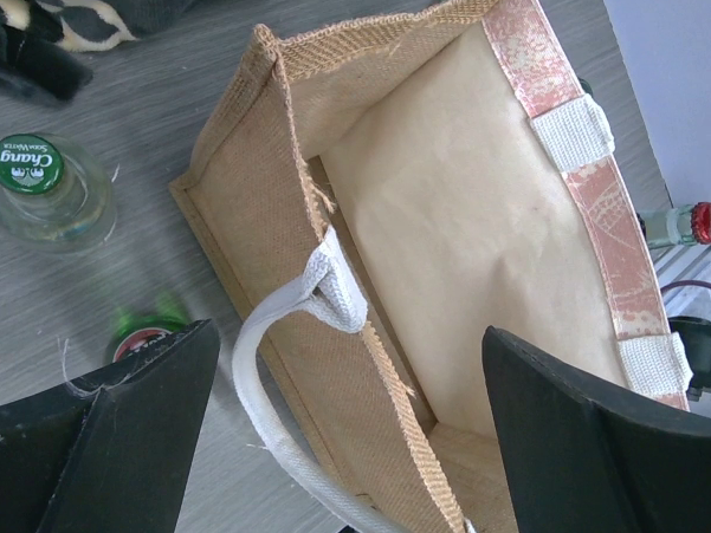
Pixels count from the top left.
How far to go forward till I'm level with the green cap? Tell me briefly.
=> Something like 8.2 cm.
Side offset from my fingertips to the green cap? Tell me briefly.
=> Just about 14.0 cm to the left.
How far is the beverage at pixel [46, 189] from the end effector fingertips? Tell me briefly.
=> Something like 15.5 cm.
